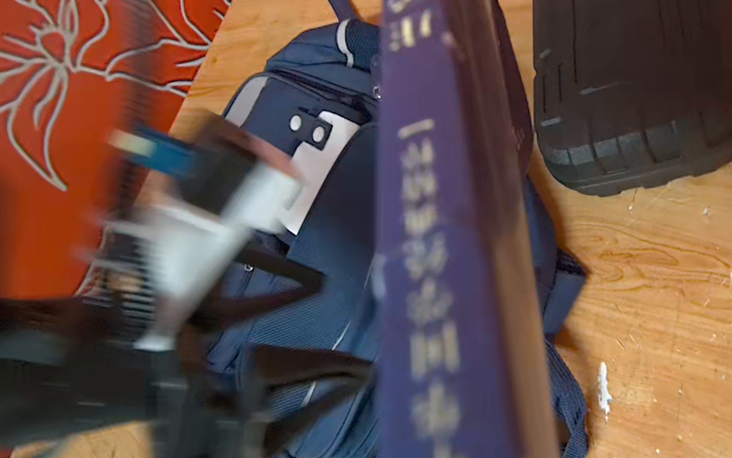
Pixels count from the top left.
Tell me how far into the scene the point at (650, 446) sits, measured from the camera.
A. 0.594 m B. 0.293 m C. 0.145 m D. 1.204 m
B
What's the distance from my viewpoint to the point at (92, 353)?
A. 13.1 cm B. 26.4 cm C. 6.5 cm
B
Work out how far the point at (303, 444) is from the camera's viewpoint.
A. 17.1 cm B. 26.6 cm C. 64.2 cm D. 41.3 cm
D
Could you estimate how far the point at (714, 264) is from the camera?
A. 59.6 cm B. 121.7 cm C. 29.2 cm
C
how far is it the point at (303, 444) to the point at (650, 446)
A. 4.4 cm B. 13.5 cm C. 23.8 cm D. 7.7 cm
C
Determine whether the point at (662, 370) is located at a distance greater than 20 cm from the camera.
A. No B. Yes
B
